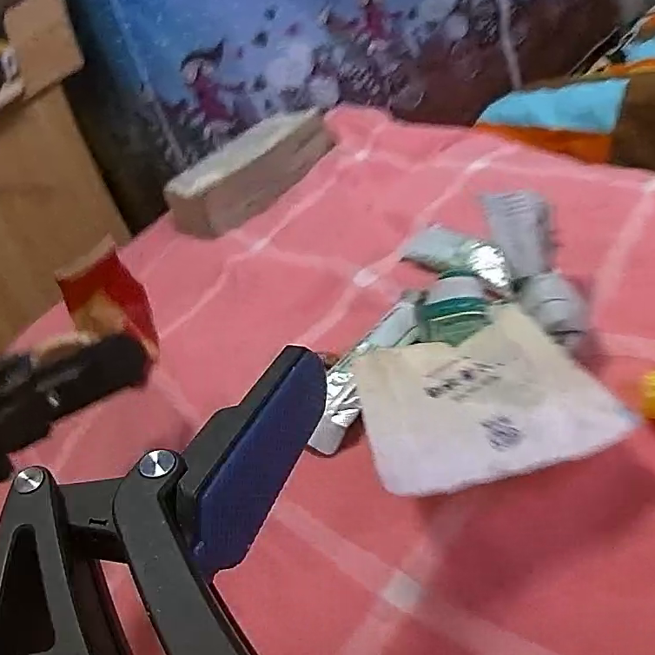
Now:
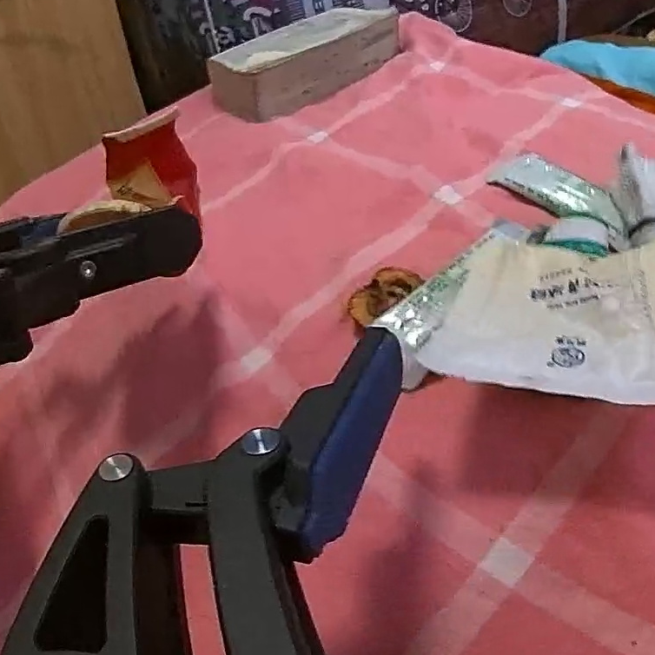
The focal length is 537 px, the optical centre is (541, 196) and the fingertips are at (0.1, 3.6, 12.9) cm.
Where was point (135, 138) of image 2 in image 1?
[85, 275]
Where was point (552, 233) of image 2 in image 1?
[431, 297]
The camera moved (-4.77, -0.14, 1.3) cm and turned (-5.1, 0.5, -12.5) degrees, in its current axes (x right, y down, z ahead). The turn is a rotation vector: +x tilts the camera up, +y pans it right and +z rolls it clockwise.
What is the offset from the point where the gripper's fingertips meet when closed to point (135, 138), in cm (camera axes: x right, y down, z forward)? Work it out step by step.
In image 1: (85, 275)
Lens distortion: too large to triangulate
Estimated depth ~ 14.2 cm
Right of the camera ~ -13.7 cm
Down from the camera ~ -2.0 cm
Offset = (right, down, depth) - fingertips = (-13.7, -2.0, 14.2) - (0.1, 3.6, 12.9) = (-13.8, -5.6, 1.3) cm
Between the fingers? no
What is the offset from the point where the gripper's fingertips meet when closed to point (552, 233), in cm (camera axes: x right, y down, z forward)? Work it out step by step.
In image 1: (431, 297)
Lens distortion: small
Corrected for the turn = (431, 297) rotated by (5.1, -0.5, 12.5) degrees = (413, 222)
Shift in x = 413 - 552 = -139 px
Pixels from centre = 413 - 541 = -128 px
Depth = (focal length * move right - pixels from centre * move ahead) / shift = (537 * (-4.77) - (-128) * 1.3) / (-139) = (-2561.49 - (-166.4)) / (-139) = -2395.09 / (-139) = 17.2 cm
Right of the camera = (x - centre x) * depth / focal length = (552 - 541) * 17.2 / 537 = 0.4 cm
Down from the camera = (y - centre y) * depth / focal length = (233 - 196) * 17.2 / 537 = 1.2 cm
Offset = (right, down, depth) - fingertips = (0.4, 1.2, 17.2) - (0.1, 3.6, 12.9) = (0.3, -2.4, 4.3) cm
Between the fingers? no
